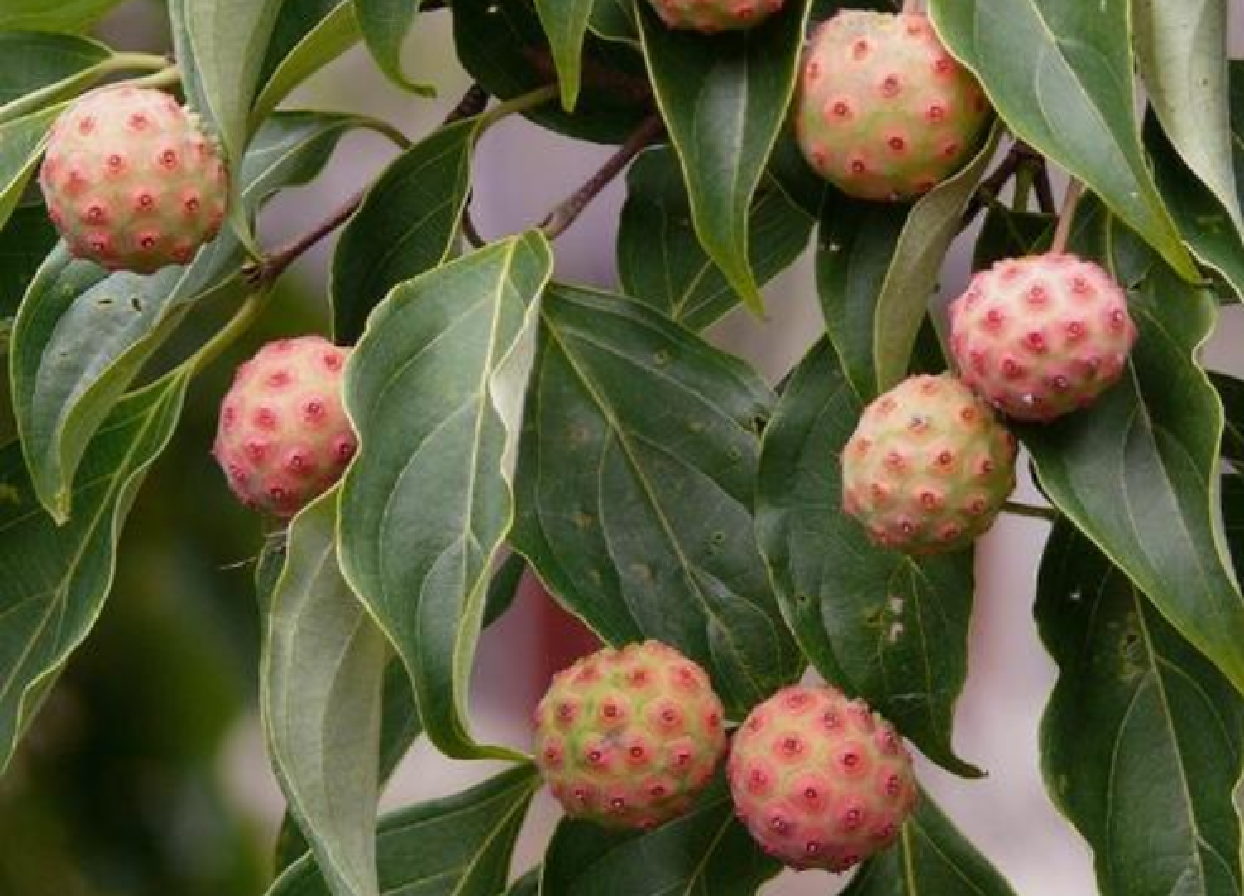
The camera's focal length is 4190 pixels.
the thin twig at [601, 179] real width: 0.2 centimeters.
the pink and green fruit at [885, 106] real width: 2.2 centimeters.
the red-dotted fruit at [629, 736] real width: 2.2 centimeters.
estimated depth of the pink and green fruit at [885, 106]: 47.3 centimeters.
